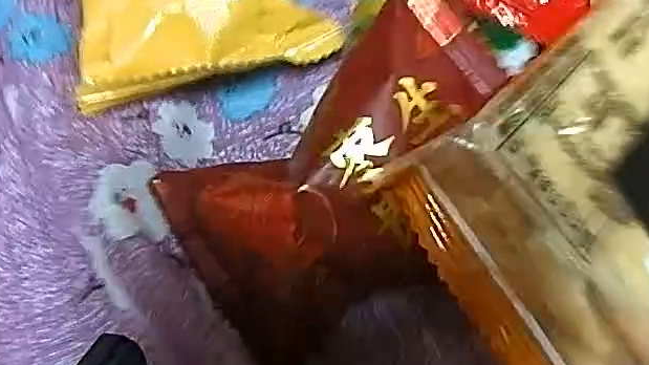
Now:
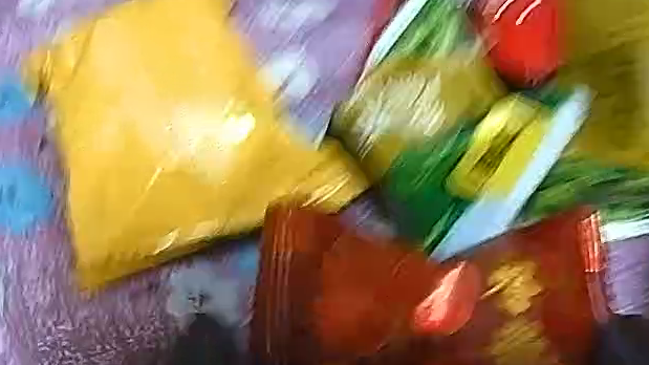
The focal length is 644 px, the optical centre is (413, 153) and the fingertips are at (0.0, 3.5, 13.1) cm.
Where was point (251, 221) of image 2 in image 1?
[237, 64]
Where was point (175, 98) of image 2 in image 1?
out of view
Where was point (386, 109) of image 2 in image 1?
out of view
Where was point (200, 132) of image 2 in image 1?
out of view
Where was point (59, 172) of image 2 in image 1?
[79, 20]
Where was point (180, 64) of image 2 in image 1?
out of view
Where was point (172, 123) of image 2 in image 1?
out of view
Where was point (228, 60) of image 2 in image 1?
out of view
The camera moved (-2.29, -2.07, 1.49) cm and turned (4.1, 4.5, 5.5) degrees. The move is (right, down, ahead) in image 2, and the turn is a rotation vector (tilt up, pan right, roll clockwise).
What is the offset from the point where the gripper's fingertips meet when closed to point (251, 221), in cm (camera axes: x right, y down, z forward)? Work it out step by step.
Same point in image 1: (237, 64)
Lens distortion: small
With the camera's turn undone = (237, 64) rotated by (-4.1, -4.5, -5.5) degrees = (177, 129)
Disparity in y = 129 − 221 = -92 px
Pixels from centre = 129 − 153 = -24 px
Depth = (focal length × move down − pixels from centre × move ahead) / disparity = (644 × (-2.07) − (-24) × 1.49) / (-92) = (-1333.08 − (-35.76)) / (-92) = -1297.32 / (-92) = 14.1 cm
Right of the camera = (x − centre x) × depth / focal length = (251 − 413) × 14.1 / 644 = -3.5 cm
Down from the camera = (y − centre y) × depth / focal length = (221 − 153) × 14.1 / 644 = 1.5 cm
From the fingertips = (right, down, depth) − fingertips = (-3.5, 1.5, 14.1) − (0.0, 3.5, 13.1) = (-3.5, -2.0, 1.0) cm
If I closed now, would that point be between the fingertips? maybe
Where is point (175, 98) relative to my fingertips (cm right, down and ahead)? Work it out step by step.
Same point in image 1: out of view, so can't triangulate
Depth by eye ≈ 13.9 cm
Right of the camera ≈ -5.4 cm
Down from the camera ≈ -1.2 cm
From the fingertips = (right, down, depth) − fingertips = (-5.4, -1.2, 13.9) − (0.0, 3.5, 13.1) = (-5.4, -4.7, 0.8) cm
If I closed now, would that point be between the fingertips? no
